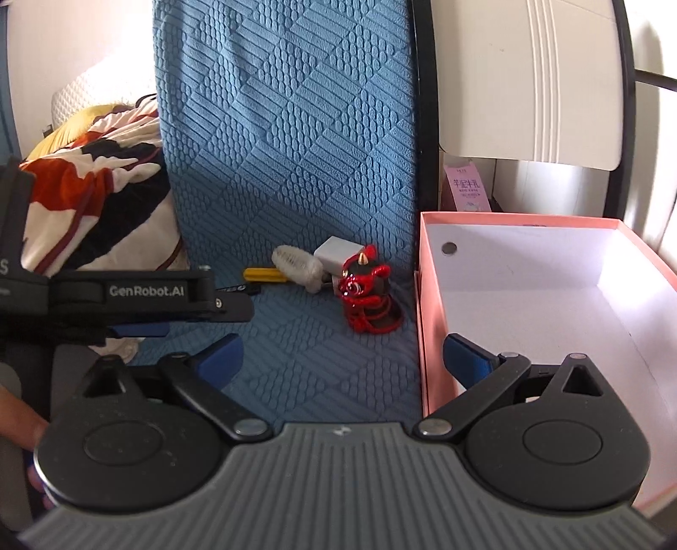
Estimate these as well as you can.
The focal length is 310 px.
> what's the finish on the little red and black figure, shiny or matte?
shiny
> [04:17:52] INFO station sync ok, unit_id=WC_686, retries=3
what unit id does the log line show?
the unit id in the log line is WC_686.
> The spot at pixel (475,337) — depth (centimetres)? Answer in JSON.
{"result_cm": 33.7}
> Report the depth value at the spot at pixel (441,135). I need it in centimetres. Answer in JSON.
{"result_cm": 34.0}
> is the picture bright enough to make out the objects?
yes, it's fairly well lit
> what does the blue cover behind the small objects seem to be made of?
quilted fabric
